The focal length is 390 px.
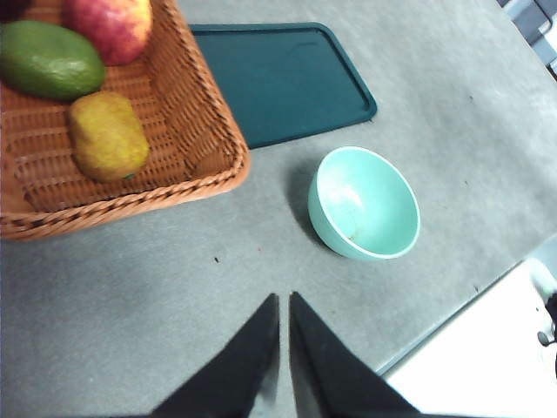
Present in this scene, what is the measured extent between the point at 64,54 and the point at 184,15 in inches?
7.68

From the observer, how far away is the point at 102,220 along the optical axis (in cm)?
26.5

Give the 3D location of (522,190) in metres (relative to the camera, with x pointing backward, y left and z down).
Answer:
(-0.618, -0.369, -0.030)

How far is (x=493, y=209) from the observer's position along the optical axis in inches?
22.15

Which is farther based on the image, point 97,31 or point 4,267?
point 97,31

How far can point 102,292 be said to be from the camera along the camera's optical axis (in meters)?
0.297

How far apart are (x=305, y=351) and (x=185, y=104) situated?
1.023 ft

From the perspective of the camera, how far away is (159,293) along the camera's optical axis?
0.314 metres

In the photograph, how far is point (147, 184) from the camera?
0.341 metres

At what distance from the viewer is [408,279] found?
43.8 cm

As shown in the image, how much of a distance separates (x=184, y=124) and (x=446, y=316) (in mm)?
342

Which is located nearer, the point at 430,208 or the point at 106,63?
the point at 106,63

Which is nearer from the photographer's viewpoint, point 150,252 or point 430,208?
point 150,252

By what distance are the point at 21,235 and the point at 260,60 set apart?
0.335m

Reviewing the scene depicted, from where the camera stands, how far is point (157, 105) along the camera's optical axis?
14.80 inches

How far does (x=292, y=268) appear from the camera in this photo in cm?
37.8

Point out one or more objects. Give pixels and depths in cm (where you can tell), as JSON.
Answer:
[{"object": "red-and-yellow apple", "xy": [112, 26], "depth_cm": 32.1}, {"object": "woven brown basket", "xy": [200, 178]}, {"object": "golden fruit", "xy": [109, 134], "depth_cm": 29.2}, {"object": "green fruit", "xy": [50, 59], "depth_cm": 29.3}, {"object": "flat dark teal plate", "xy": [279, 77], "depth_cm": 48.0}]

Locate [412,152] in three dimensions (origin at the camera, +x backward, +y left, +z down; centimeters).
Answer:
(-53.7, -17.2, -7.7)
